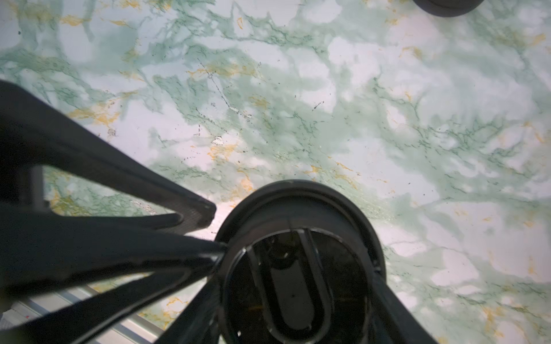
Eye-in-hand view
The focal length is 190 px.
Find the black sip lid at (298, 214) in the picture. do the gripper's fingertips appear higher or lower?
Lower.
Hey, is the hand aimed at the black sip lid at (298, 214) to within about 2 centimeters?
No.
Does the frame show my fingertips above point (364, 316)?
Yes.
